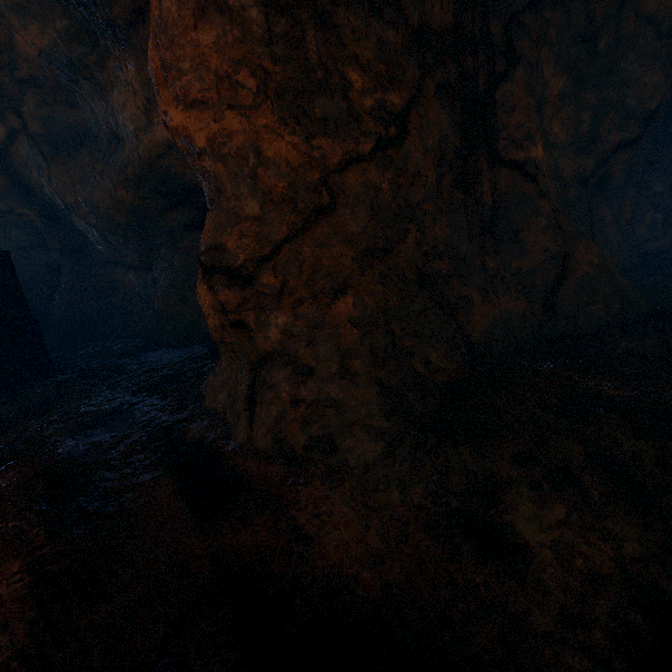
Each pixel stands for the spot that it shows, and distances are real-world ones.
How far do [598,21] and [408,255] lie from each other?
3834mm

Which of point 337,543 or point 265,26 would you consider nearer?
point 337,543

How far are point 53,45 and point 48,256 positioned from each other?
12.8ft

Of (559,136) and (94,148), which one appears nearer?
(559,136)

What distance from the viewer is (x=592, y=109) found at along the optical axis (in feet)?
16.0

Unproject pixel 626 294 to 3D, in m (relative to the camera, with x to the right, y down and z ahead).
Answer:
(3.06, -0.44, 3.77)

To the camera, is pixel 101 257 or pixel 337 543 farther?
pixel 101 257

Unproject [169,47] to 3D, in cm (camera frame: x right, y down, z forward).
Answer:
(-109, -188, 230)

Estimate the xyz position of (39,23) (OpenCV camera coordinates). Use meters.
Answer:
(-3.80, -3.99, 4.50)

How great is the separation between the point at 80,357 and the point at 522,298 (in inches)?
246

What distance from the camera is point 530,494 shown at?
1.57 metres

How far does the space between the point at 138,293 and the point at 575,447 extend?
673 cm

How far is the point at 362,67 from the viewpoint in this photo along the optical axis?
8.20ft

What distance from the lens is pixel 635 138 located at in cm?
553

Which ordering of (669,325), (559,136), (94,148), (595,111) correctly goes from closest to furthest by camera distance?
1. (669,325)
2. (559,136)
3. (595,111)
4. (94,148)

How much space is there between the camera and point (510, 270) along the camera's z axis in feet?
12.7

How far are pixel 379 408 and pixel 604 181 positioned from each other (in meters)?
6.36

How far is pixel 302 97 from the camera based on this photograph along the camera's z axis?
2327 mm

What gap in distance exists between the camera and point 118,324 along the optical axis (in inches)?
254

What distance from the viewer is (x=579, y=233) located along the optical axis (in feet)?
13.7

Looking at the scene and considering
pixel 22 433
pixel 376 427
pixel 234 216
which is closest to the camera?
pixel 376 427

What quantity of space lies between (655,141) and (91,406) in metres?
10.1

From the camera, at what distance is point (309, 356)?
2346mm
